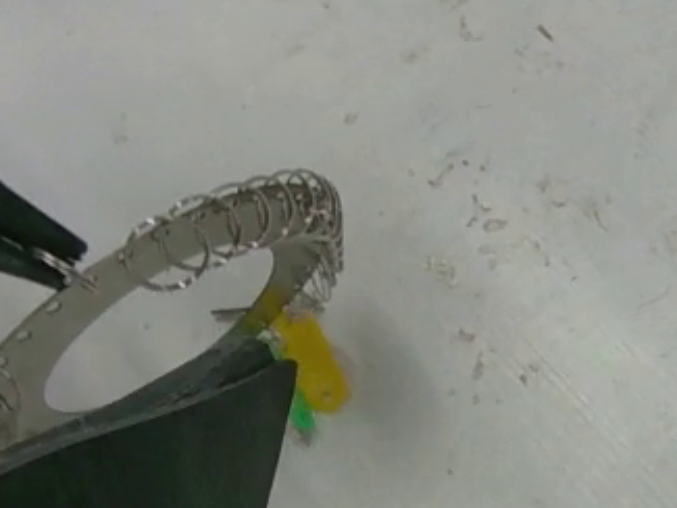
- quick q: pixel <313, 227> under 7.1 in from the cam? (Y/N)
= N
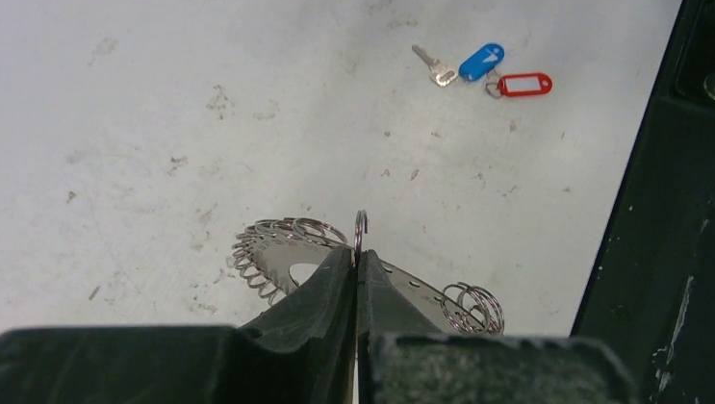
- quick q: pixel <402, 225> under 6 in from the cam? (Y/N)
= N
